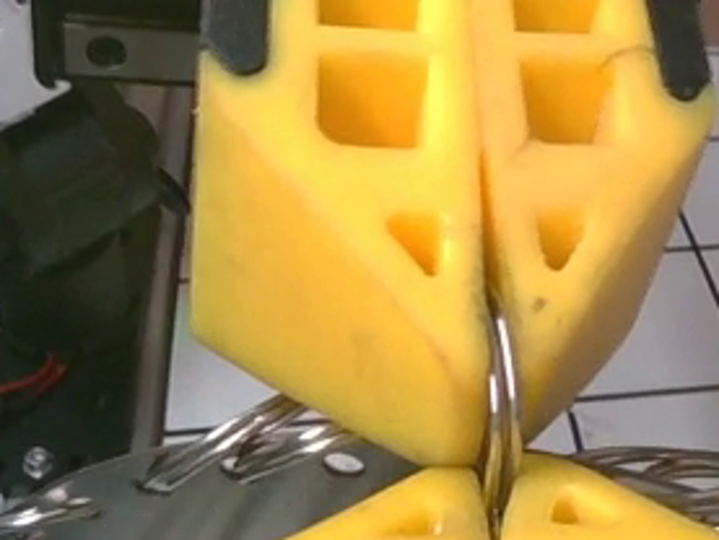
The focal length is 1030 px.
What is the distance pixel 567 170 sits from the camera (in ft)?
0.305

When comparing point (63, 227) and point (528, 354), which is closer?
point (528, 354)

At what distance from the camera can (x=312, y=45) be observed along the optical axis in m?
0.094

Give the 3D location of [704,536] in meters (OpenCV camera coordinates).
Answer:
(0.025, 0.019, 0.075)

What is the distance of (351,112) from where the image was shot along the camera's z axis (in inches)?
3.83

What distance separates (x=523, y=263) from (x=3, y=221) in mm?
397

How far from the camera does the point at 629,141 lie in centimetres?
9.6

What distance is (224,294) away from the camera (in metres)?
0.104

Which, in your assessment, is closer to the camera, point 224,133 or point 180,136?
point 224,133

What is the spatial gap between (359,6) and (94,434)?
0.436 metres

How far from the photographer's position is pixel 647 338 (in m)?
0.548

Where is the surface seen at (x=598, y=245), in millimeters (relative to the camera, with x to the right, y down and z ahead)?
(21, -2, 91)

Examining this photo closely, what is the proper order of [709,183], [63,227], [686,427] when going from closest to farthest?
[63,227]
[686,427]
[709,183]

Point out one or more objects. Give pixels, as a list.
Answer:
- keyring (245,434)

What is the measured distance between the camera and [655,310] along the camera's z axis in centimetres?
56.3

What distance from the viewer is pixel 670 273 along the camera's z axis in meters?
0.582

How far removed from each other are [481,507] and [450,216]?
0.024 m

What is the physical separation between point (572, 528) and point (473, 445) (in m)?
0.014
